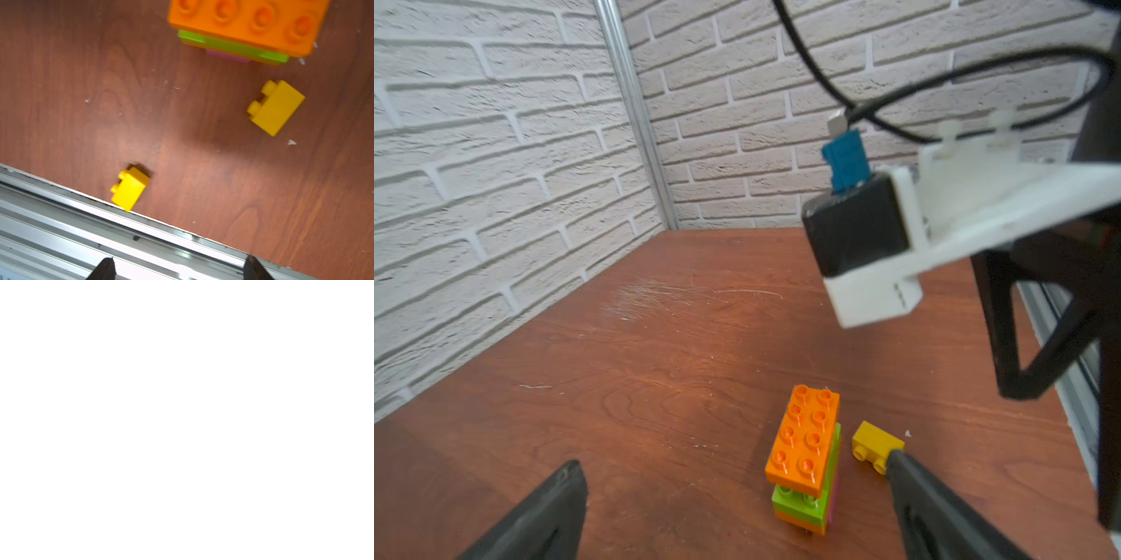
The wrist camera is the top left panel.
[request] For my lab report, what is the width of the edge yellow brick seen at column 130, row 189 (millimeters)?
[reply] Around 22 mm across.
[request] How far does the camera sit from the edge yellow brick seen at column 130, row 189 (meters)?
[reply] That's 0.179 m.
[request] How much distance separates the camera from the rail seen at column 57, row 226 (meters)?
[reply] 0.215 m or so.
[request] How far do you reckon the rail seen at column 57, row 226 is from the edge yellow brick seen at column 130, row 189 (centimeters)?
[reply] About 10.2 cm.
